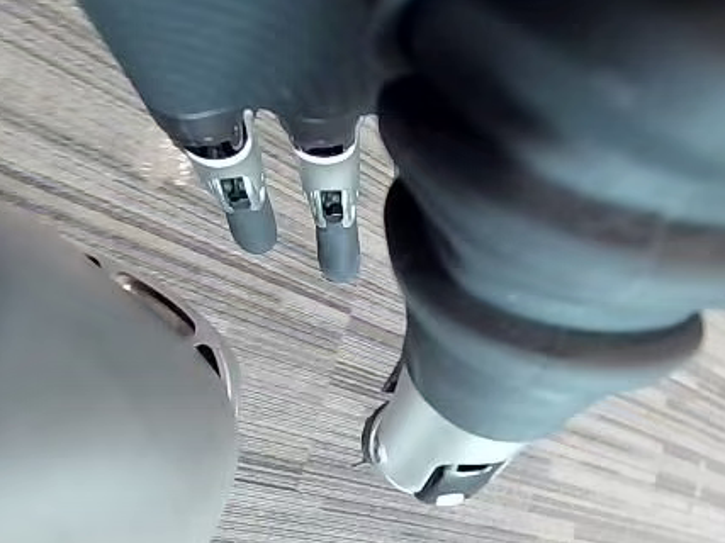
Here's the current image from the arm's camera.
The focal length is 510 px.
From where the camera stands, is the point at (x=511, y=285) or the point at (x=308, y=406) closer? The point at (x=511, y=285).
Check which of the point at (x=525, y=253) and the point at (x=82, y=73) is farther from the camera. The point at (x=82, y=73).
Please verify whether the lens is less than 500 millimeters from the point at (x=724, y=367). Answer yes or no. No.
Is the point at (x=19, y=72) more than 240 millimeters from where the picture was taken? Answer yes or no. Yes.
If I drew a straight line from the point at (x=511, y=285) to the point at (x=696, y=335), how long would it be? 54 millimeters.
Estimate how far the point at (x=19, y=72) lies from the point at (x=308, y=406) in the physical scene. 411 millimeters.
